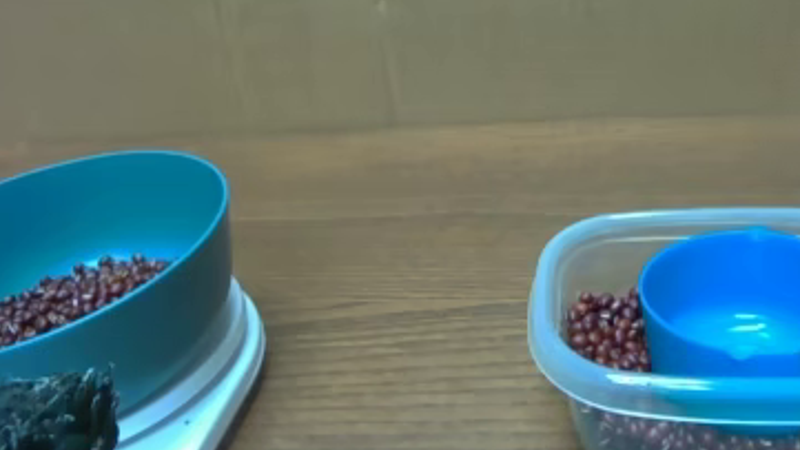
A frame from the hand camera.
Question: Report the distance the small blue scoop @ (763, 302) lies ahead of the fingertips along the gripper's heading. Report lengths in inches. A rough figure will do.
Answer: About 8 in.

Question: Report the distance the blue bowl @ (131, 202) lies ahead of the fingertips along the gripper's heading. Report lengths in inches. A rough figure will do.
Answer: About 11 in.

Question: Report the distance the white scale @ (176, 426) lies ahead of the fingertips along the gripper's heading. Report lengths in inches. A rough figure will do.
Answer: About 6 in.

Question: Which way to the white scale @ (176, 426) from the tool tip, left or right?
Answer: Left.

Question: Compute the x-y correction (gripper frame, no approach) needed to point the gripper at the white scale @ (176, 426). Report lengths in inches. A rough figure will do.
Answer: Left by 5 in, then down by 7 in.

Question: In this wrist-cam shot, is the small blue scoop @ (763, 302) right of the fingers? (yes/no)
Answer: Yes.

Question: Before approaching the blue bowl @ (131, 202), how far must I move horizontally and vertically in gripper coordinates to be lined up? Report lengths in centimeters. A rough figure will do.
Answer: Left by 19 cm, then down by 12 cm.

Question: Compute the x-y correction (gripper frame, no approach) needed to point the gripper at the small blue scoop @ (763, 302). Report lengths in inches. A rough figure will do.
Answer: Right by 5 in, then down by 5 in.

